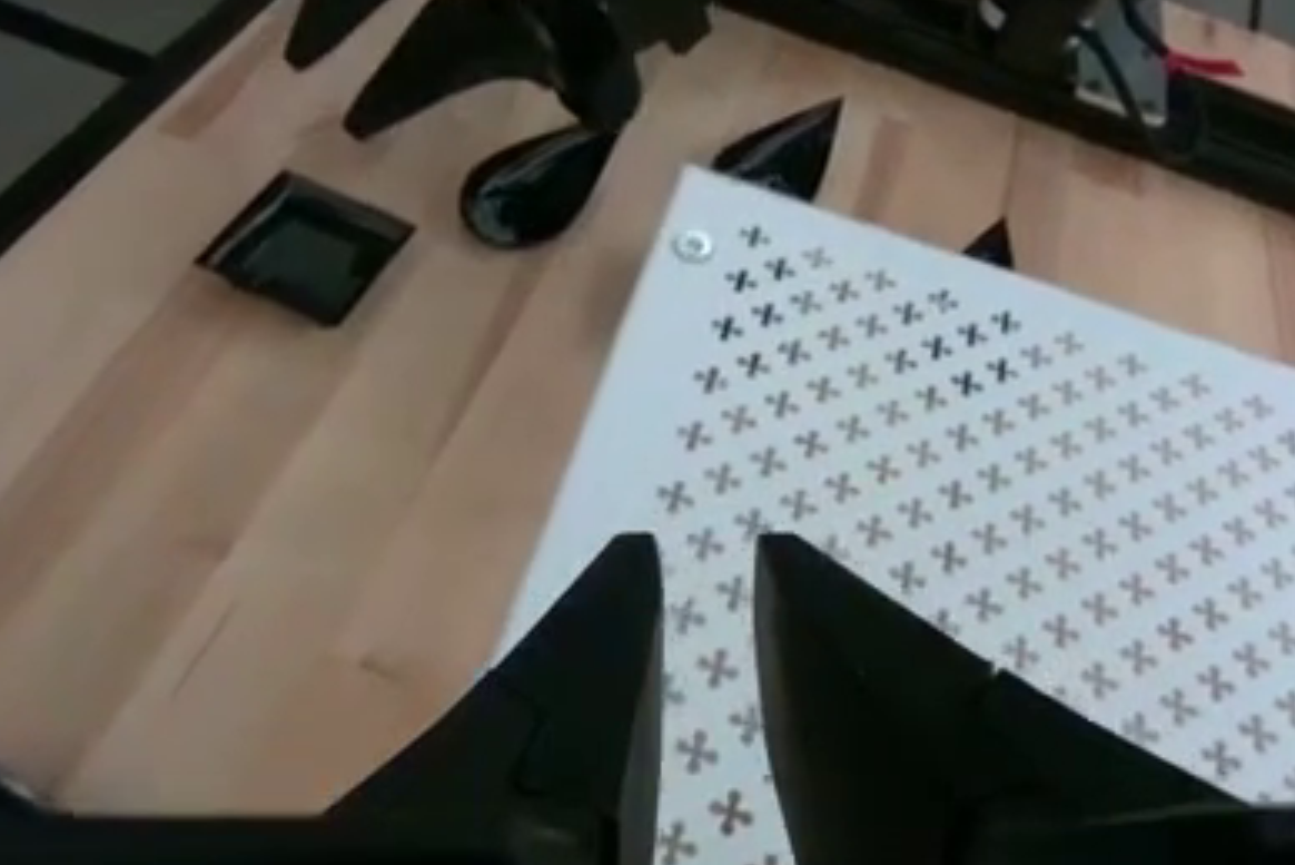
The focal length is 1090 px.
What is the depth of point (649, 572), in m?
0.096
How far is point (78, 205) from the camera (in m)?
0.430
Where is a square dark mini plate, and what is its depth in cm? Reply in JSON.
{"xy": [305, 252], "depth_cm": 42.6}
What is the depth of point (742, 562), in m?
0.208
